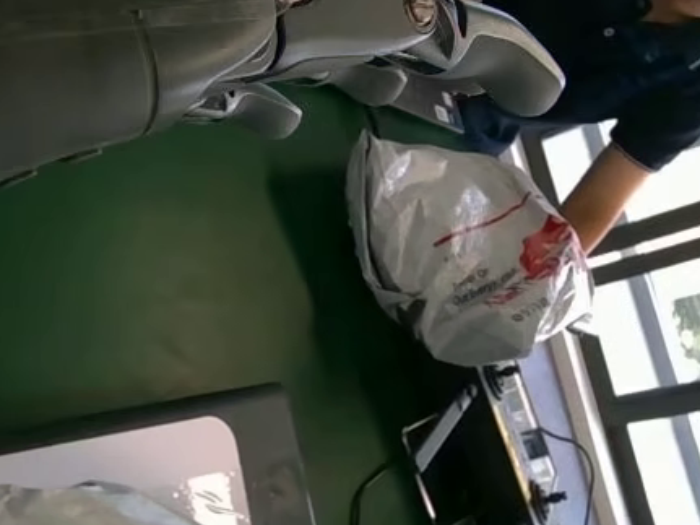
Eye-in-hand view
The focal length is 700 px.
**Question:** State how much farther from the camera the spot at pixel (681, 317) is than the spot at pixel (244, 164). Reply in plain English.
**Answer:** 2413 millimeters farther.

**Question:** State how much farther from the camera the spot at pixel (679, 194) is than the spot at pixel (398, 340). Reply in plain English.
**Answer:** 2384 millimeters farther.

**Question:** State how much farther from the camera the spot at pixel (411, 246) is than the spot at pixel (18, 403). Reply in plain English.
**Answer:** 203 millimeters farther.

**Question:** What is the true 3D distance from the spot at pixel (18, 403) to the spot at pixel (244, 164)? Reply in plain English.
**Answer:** 228 millimeters or so.

